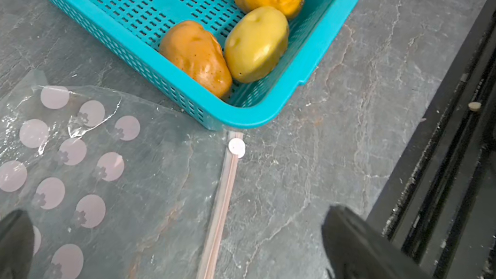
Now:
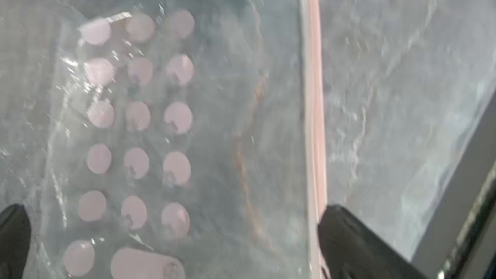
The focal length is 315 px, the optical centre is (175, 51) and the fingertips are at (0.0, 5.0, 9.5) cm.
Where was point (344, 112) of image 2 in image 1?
[233, 259]
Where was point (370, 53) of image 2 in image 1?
[262, 217]
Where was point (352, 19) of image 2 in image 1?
[255, 186]
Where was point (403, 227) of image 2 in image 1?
out of view
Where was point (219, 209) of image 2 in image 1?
out of view
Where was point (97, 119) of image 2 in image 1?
[4, 178]
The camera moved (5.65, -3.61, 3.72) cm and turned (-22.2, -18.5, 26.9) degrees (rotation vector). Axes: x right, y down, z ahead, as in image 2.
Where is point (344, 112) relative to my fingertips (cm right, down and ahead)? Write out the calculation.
Same point in image 1: (233, 259)
Lens distortion: small, but non-square pixels can throw off triangulation
Depth ≈ 21.4 cm
Right of the camera ≈ 11.5 cm
Down from the camera ≈ 3.9 cm
From the fingertips = (right, down, depth) - fingertips = (11.5, 3.9, 21.4) - (0.0, 5.0, 9.5) = (11.5, -1.1, 11.9) cm
Between the fingers? no
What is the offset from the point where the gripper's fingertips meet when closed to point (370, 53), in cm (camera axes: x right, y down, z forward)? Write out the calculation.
Same point in image 1: (262, 217)
Lens distortion: small, but non-square pixels can throw off triangulation
Depth ≈ 21.2 cm
Right of the camera = (x - centre x) · depth / focal length = (370 - 175) · 21.2 / 315 = 13.1 cm
Down from the camera = (y - centre y) · depth / focal length = (53 - 51) · 21.2 / 315 = 0.1 cm
From the fingertips = (right, down, depth) - fingertips = (13.1, 0.1, 21.2) - (0.0, 5.0, 9.5) = (13.1, -4.9, 11.7) cm
Between the fingers? no
